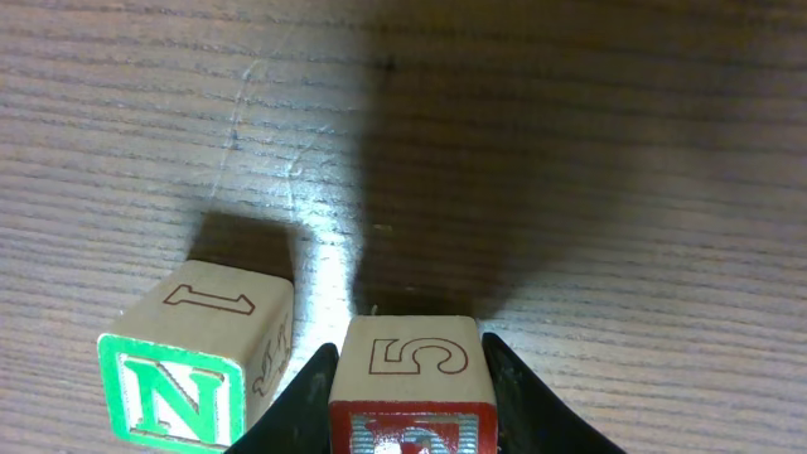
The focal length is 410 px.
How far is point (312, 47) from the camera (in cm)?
8.3
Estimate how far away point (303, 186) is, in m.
0.095
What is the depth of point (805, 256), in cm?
9.0
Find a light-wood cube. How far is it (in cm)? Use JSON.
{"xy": [412, 399], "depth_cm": 7.4}
